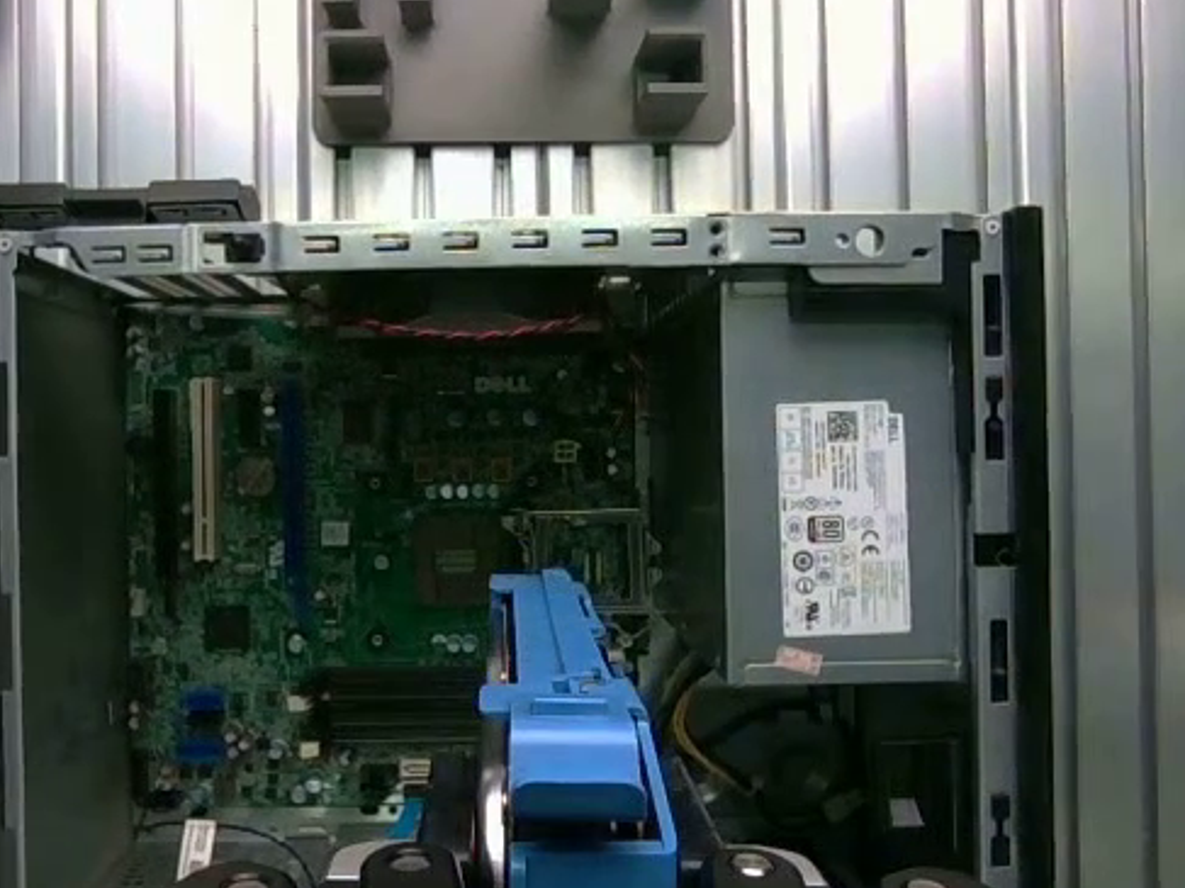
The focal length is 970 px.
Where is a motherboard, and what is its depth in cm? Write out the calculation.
Position in the image: (337, 485)
Edge pixels: (130, 563), (650, 563)
Span in pixels = 650 - 130 = 520 px
Real span: about 24.6 cm
Depth = focal length * real span / span in pixels = 970 * 24.6 / 520 = 45.9 cm
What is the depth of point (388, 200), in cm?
48.0
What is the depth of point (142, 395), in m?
0.460
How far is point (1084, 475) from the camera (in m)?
0.478
